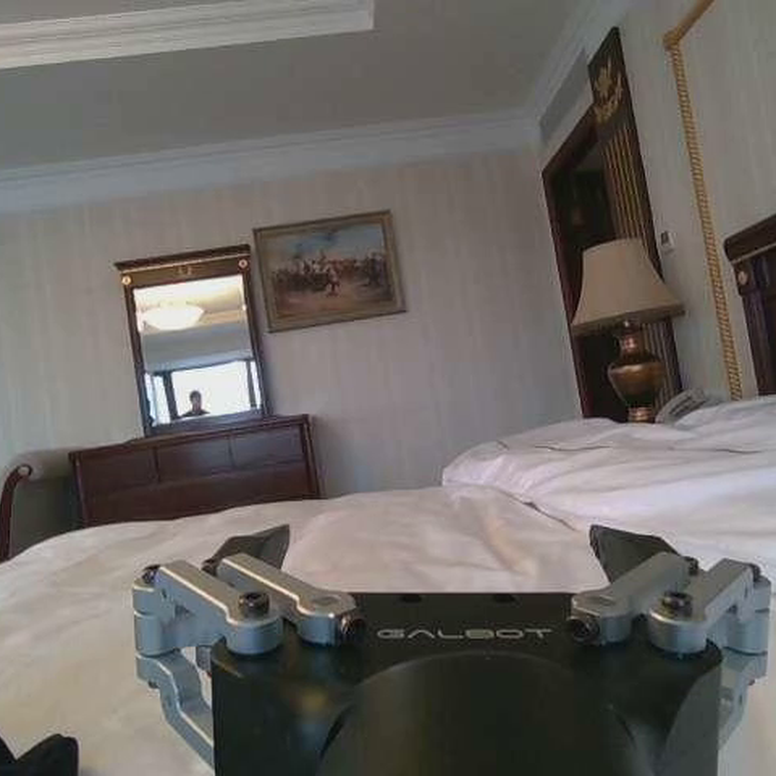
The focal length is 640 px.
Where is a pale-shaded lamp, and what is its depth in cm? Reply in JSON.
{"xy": [624, 295], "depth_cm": 232.8}
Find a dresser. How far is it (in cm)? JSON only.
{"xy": [168, 476], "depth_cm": 306.6}
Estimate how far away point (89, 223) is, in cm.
354.0
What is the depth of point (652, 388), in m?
2.400
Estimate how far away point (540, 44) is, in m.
3.106
